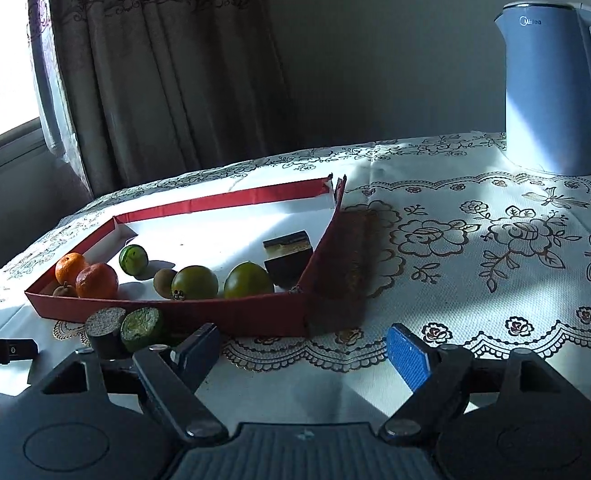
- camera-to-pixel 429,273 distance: 9.0 in
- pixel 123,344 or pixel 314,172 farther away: pixel 314,172
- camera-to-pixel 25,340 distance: 8.7 in
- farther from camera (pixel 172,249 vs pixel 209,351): pixel 172,249
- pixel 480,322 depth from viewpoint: 6.9 in
